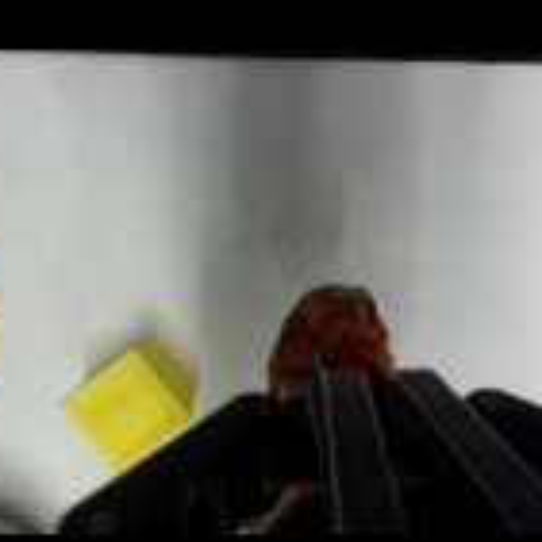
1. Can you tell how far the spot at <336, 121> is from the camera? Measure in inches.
I'd estimate 12.5 inches.
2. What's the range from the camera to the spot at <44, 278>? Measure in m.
0.306 meters, roughly.
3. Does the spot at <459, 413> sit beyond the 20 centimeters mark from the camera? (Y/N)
N
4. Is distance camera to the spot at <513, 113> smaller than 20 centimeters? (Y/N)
N
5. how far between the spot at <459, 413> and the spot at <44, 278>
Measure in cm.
Roughly 28.4 centimeters.
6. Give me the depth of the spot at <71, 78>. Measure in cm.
Roughly 30.1 centimeters from the viewpoint.
